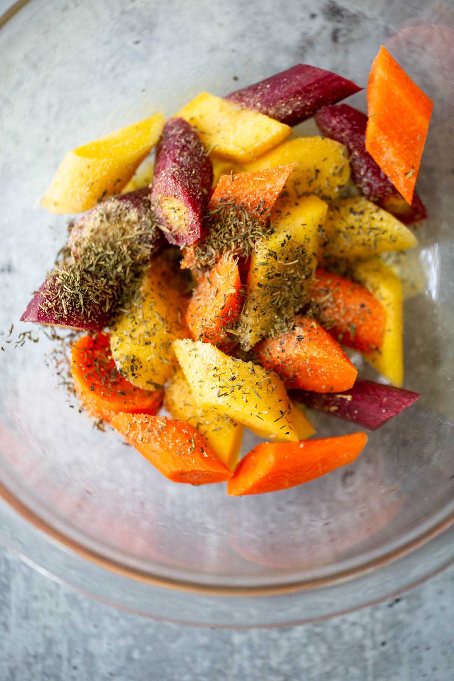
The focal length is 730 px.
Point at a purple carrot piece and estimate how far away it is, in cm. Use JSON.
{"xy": [294, 92], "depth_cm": 27.7}
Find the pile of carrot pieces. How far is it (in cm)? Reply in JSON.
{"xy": [243, 274], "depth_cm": 26.9}
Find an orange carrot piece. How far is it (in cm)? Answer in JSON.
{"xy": [397, 122], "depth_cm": 27.1}
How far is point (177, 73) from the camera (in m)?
0.316
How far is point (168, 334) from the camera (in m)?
0.275
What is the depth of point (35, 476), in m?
0.301
